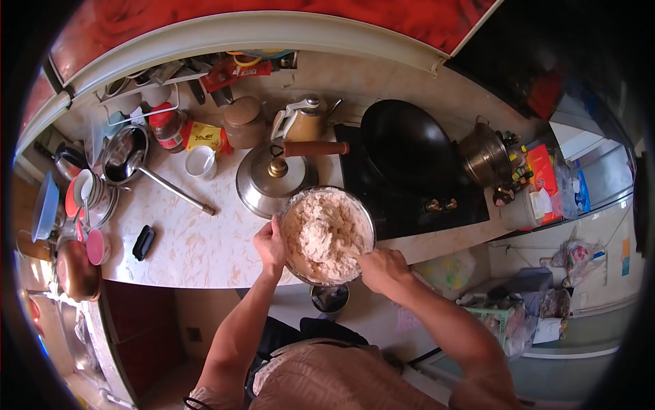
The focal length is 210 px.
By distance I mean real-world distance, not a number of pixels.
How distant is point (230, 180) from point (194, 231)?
18.0 centimetres

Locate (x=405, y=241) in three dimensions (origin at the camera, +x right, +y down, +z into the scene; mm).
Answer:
(232, 116, 624)

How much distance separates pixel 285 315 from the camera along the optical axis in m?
1.128

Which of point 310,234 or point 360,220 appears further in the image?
point 360,220

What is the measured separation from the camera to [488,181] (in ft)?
1.852

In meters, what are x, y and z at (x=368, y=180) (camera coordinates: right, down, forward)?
(0.113, -0.075, 0.635)

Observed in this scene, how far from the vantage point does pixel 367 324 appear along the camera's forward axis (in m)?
1.068

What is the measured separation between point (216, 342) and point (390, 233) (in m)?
0.656

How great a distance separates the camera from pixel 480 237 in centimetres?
66.6

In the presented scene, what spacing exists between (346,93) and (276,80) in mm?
227

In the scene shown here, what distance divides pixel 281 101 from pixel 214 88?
328 millimetres

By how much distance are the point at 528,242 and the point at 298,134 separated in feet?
4.533

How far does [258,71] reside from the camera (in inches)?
13.06

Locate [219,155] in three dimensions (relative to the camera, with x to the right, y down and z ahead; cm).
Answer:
(-33.6, -14.9, 55.4)

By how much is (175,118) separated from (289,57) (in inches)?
14.51

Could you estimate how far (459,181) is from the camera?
0.687m

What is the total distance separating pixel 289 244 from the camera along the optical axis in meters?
0.473

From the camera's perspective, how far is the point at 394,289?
314mm

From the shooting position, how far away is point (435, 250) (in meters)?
0.617
